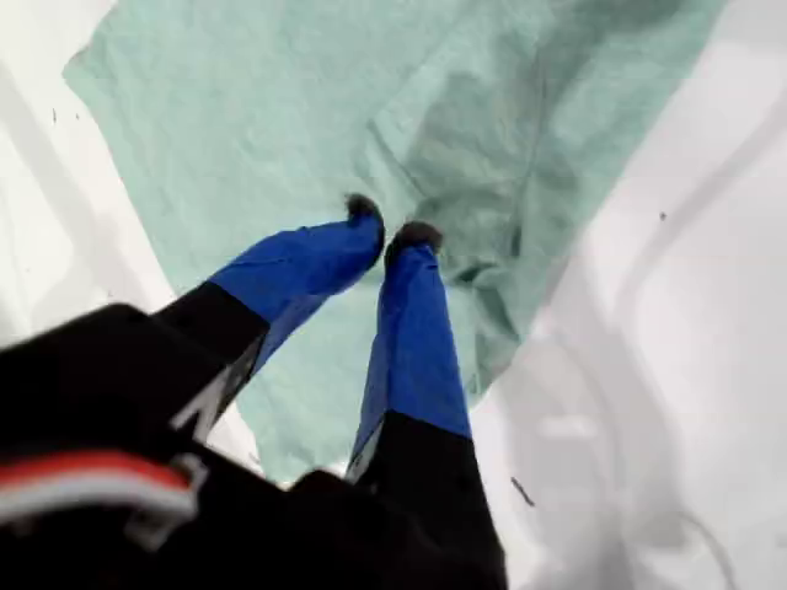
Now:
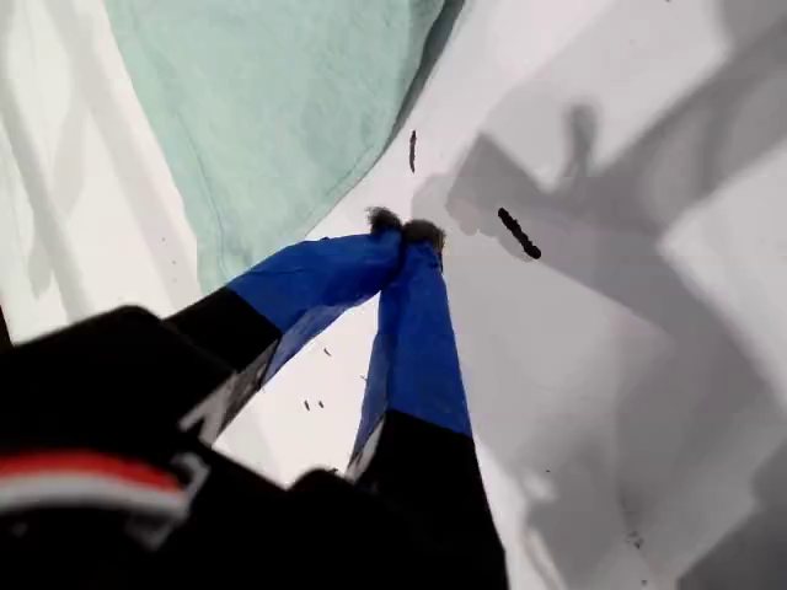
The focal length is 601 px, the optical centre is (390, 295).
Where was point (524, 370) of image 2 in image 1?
[555, 522]
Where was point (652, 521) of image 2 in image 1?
out of view
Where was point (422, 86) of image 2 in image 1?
[510, 373]
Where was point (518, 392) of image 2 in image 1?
[550, 532]
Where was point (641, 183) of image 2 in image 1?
[628, 451]
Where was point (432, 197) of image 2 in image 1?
[508, 427]
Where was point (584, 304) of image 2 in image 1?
[594, 496]
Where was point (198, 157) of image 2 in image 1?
[306, 352]
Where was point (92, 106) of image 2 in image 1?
[178, 280]
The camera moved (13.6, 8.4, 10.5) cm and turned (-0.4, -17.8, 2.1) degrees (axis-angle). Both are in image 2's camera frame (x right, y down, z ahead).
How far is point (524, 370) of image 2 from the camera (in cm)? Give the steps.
Match in image 1: (555, 522)
Lens distortion: small
Without the rotation = (555, 522) rotated by (0.4, 17.8, -2.1) degrees = (792, 541)
Shift in x = 792 - 524 = 268 px
Pixels from centre = 792 - 390 = 402 px
Depth = (focal length * move right - pixels from centre * move ahead) / shift = (601 * 13.6 - 402 * 10.5) / 268 = (8173.6 - 4221) / 268 = 3952.6 / 268 = 14.7 cm
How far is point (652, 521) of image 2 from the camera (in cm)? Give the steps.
Match in image 1: out of view, so can't triangulate
Depth by eye: about 13.4 cm
